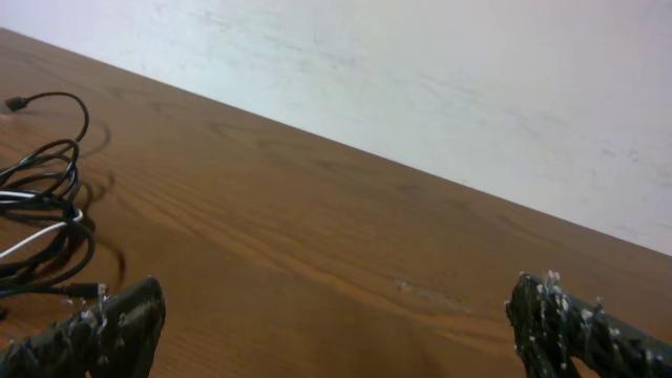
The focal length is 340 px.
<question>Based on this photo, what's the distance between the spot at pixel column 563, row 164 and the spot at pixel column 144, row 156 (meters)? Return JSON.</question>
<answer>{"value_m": 0.630}</answer>
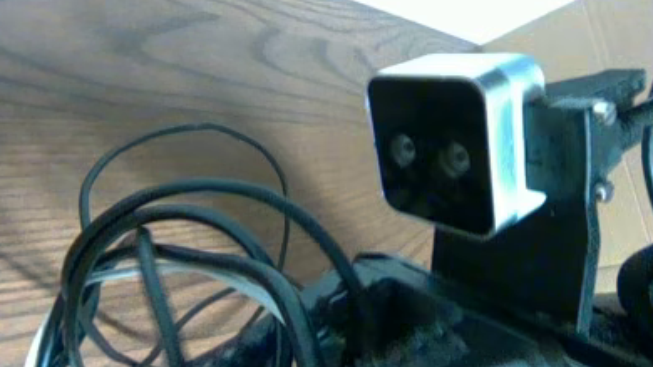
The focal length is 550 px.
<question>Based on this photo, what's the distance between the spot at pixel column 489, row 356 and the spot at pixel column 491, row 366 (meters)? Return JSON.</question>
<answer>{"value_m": 0.005}</answer>
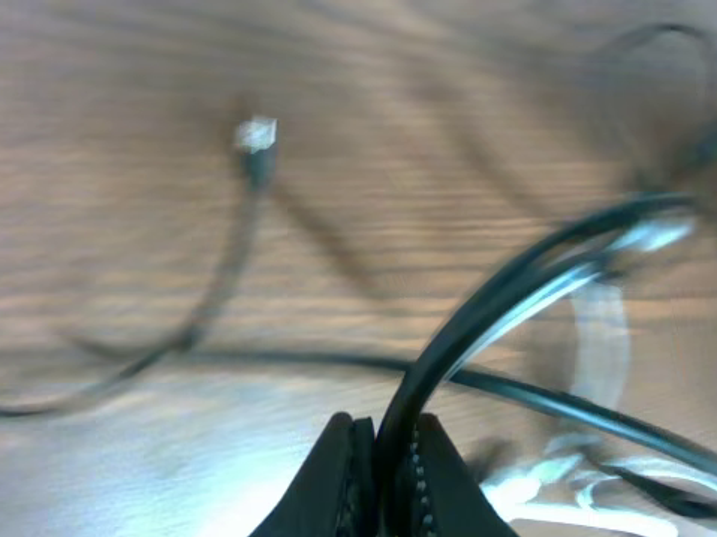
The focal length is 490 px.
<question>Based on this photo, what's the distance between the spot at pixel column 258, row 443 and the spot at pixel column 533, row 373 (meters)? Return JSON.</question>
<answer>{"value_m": 0.177}</answer>
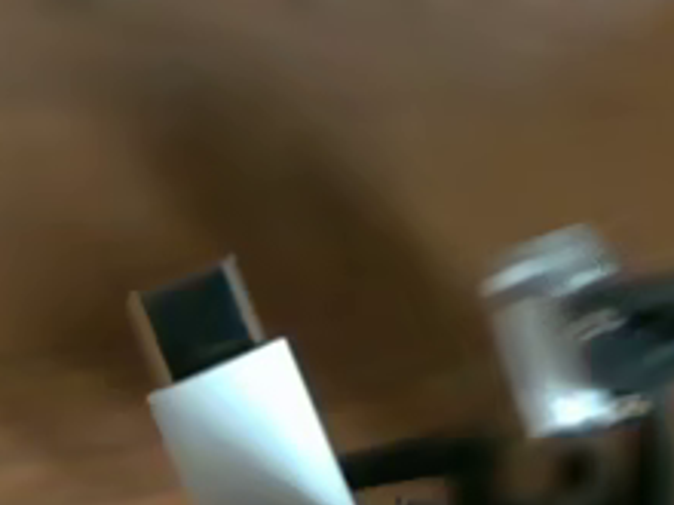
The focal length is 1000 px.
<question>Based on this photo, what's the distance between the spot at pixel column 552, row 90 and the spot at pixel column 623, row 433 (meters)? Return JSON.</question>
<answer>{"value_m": 0.465}</answer>
